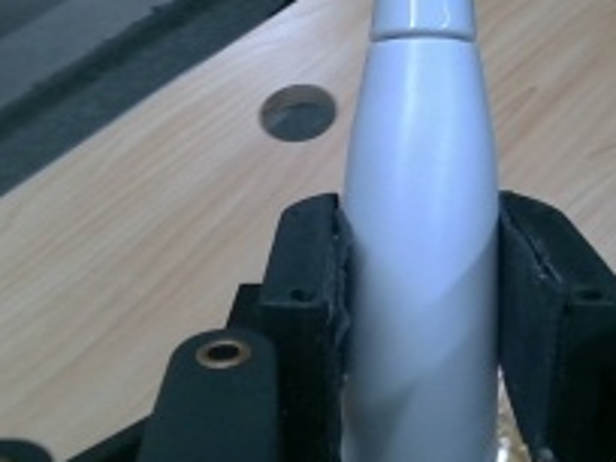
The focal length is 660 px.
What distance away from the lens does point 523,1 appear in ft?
1.470

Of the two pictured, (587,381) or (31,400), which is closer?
(587,381)

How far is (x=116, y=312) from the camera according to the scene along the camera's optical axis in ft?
1.141

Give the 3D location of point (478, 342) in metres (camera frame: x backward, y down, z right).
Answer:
(-0.092, 0.016, 0.024)

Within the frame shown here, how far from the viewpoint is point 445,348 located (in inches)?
3.56

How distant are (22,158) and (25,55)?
26.0 cm

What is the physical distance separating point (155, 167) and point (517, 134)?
0.219 metres

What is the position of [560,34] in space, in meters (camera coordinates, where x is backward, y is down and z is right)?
(-0.426, -0.132, 0.170)

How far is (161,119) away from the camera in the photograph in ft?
1.390

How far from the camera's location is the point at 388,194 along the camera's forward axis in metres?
0.091

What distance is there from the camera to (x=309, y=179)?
15.03 inches

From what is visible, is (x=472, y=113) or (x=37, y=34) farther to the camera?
(x=37, y=34)

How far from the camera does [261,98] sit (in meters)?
0.424

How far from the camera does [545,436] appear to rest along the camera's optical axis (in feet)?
0.259

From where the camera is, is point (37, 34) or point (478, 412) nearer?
point (478, 412)

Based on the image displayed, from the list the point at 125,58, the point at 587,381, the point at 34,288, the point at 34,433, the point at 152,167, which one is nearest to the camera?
the point at 587,381

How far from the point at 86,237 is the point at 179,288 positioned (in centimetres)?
6.9

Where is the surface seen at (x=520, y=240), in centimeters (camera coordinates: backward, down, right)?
(-8.8, 0.1, 2.9)

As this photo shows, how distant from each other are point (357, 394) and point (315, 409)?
0.060 ft

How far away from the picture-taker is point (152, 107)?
0.431 metres

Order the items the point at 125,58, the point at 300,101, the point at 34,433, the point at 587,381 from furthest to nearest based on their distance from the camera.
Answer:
1. the point at 125,58
2. the point at 300,101
3. the point at 34,433
4. the point at 587,381

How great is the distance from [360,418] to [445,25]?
0.058 meters
